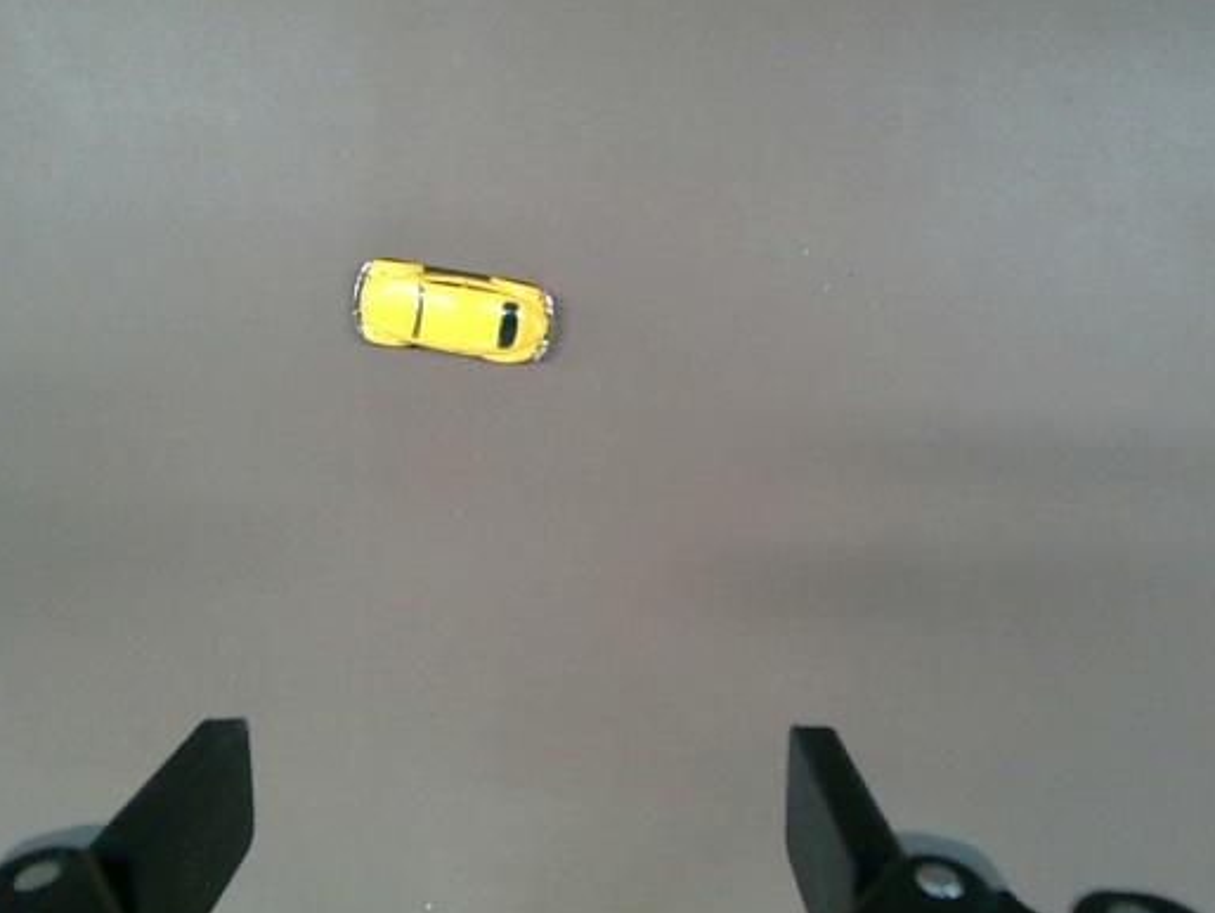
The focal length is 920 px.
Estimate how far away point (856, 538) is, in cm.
55.1
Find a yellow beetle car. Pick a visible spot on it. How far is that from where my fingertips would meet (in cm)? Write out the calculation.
Where the fingertips would meet: pixel (527, 746), depth ≈ 16.4 cm
Yellow beetle car: pixel (410, 303), depth ≈ 50.0 cm
Ahead = object depth − fingertip depth = 50.0 − 16.4 = 33.6 cm
Right of the fingertips ≈ -8.6 cm
Down from the fingertips ≈ -11.9 cm
Distance = √(ahead² + right² + down²) = √(33.6² + (-8.6)² + (-11.9)²) = 36.7 cm
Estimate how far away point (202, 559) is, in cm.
56.0
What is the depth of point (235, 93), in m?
0.507
